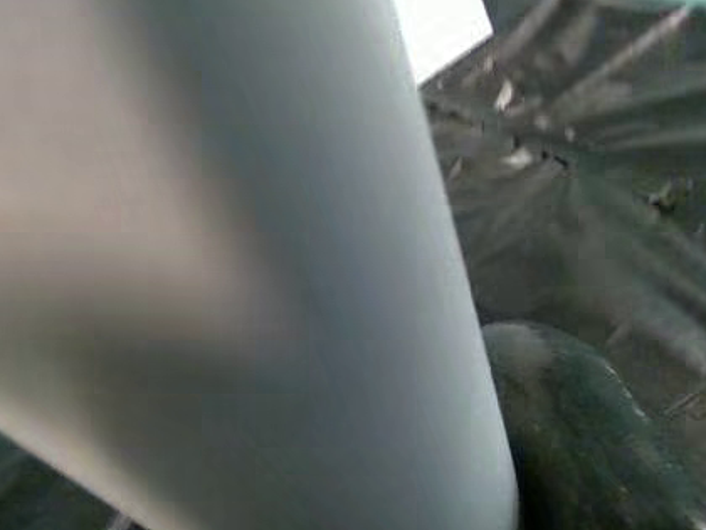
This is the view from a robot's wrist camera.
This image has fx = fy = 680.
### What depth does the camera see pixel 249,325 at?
0.057 m

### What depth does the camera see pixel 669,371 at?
0.247 m

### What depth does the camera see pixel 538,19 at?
0.572 m

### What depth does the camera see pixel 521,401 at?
0.070 m

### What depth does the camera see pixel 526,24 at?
0.572 m

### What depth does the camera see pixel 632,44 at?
0.486 m

